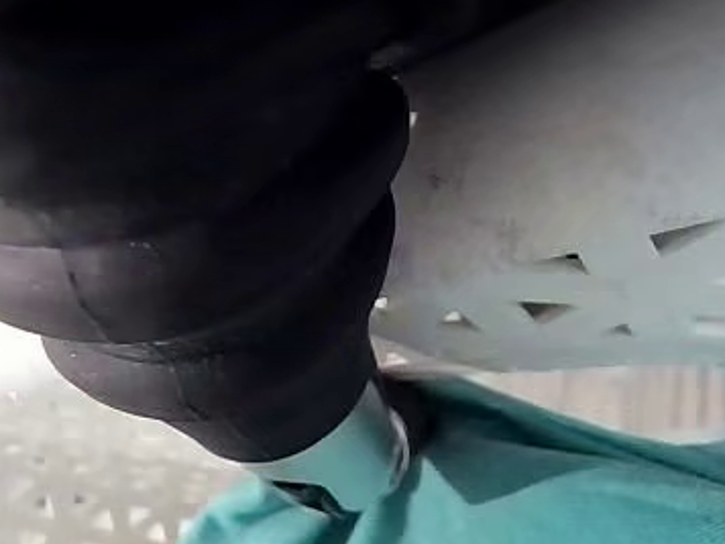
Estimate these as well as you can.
**Depth estimate for pixel (x=25, y=398), please.
A) 14 centimeters B) 3 centimeters C) 6 centimeters**
A

**i need the depth for pixel (x=328, y=445)
A) 2 centimeters B) 15 centimeters C) 4 centimeters D) 8 centimeters**
D

**Tell me whether pixel (x=522, y=416) is closer to the camera than pixel (x=695, y=532).
A) Yes B) No**
B

**Kindly provide the distance between pixel (x=723, y=347) and pixel (x=328, y=445).
A) 5 centimeters B) 8 centimeters C) 16 centimeters D) 11 centimeters**
A

**How far back from the lens is pixel (x=607, y=133)?
A) 6 centimeters B) 4 centimeters**
A

**How far is pixel (x=723, y=347) from me, looking through this camera?
A) 7 centimeters B) 14 centimeters**
A

**What distance separates pixel (x=687, y=534) from the camera?
A) 12 centimeters B) 8 centimeters**
B

**distance pixel (x=25, y=398) and pixel (x=687, y=534)
A) 26 centimeters B) 6 centimeters C) 13 centimeters**
C

